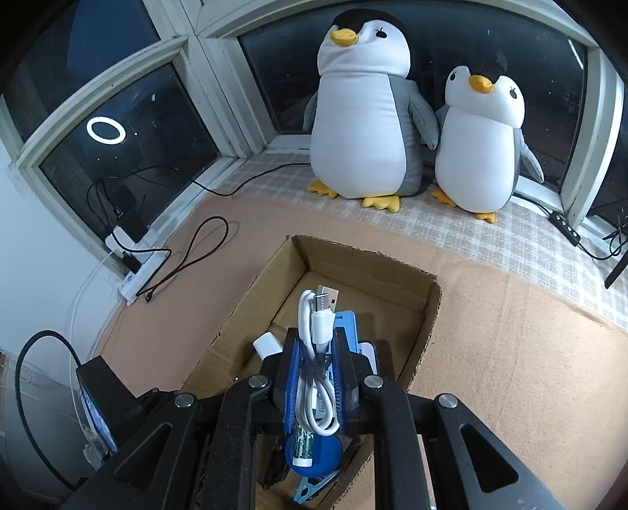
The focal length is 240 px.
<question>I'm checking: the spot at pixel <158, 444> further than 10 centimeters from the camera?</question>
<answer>no</answer>
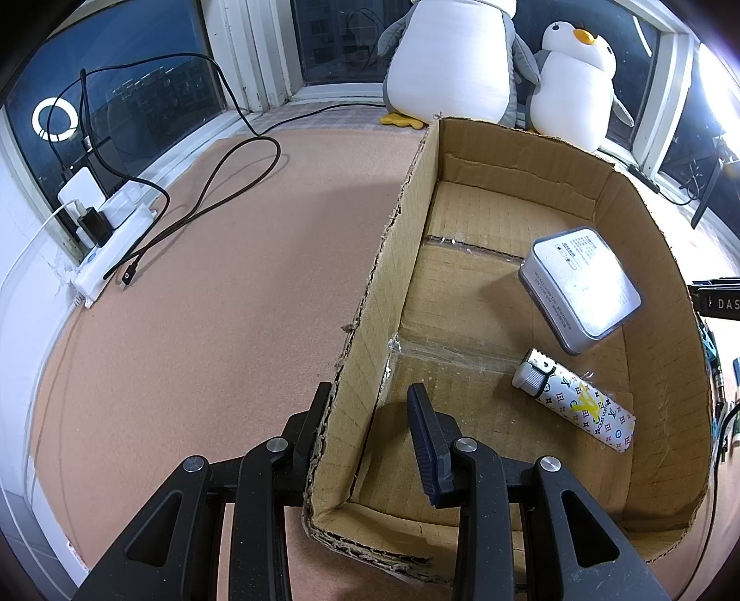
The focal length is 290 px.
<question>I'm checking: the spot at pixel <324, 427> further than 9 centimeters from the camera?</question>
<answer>no</answer>
